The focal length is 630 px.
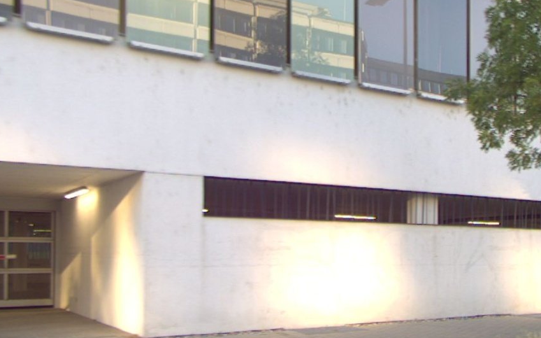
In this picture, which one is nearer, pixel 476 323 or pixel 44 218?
pixel 476 323

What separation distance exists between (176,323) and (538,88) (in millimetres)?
5683

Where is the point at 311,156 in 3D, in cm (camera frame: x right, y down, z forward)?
(69, -19, 1060)

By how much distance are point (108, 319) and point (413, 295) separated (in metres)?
5.51

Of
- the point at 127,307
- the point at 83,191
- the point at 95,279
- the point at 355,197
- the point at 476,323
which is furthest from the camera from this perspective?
the point at 355,197

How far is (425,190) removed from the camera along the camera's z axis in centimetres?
1220

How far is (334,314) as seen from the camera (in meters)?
10.6

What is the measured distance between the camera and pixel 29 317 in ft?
34.2

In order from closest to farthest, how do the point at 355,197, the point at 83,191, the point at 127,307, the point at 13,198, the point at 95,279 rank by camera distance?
the point at 127,307 → the point at 95,279 → the point at 83,191 → the point at 13,198 → the point at 355,197

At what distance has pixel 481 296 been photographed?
40.8 feet

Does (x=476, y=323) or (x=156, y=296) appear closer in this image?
(x=156, y=296)

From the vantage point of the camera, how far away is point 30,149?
8.31m

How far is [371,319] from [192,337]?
3.41 metres

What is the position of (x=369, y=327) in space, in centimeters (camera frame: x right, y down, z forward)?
(154, 236, 950)

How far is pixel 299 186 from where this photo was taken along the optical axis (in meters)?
12.1

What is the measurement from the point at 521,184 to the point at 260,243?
644 centimetres

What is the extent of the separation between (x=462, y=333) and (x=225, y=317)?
11.6 ft

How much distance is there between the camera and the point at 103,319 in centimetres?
1014

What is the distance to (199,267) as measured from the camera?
9.37 metres

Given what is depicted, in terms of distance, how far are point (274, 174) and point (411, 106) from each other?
10.7ft

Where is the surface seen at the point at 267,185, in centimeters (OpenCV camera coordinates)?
(-5, 31, 1188)

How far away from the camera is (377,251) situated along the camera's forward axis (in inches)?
439

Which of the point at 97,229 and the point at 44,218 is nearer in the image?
the point at 97,229
